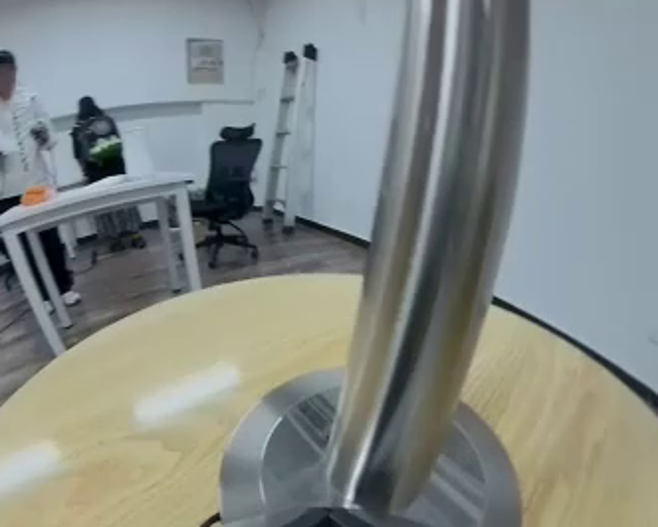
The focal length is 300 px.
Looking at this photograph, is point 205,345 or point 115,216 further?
point 115,216

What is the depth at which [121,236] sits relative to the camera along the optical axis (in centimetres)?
291.7

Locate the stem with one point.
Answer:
[427, 207]

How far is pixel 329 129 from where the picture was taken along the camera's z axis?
3101 millimetres

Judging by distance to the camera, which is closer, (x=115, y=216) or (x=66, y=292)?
(x=66, y=292)

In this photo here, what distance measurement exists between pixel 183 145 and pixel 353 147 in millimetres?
2129

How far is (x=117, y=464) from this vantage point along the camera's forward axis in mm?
138

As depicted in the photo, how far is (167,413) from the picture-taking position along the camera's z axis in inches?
7.21

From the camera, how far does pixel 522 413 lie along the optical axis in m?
0.199

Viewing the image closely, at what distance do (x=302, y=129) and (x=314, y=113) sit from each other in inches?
8.10

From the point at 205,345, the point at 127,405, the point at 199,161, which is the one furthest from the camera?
the point at 199,161

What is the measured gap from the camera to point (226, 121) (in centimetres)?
382.6

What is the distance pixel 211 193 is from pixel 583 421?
2.870 meters

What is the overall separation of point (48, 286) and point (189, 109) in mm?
2906

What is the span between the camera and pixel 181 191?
1.332 metres

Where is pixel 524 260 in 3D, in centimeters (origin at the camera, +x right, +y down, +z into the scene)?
(133.6, -8.7, 191.7)

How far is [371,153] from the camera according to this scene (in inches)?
109.37

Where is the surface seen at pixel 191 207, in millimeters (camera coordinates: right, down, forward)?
(-1071, -486, 2331)
